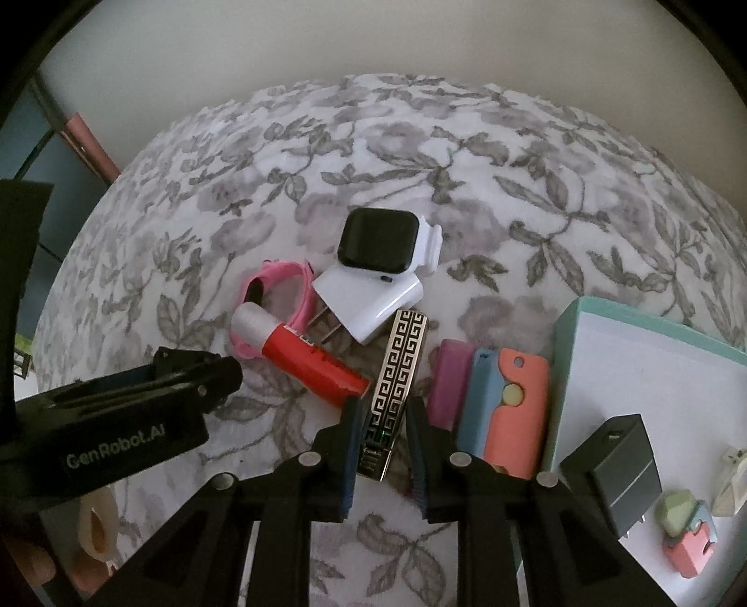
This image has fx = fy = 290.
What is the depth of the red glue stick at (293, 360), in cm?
13.7
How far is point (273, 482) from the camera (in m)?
0.07
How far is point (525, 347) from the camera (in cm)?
13.7
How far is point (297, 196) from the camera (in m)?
0.20
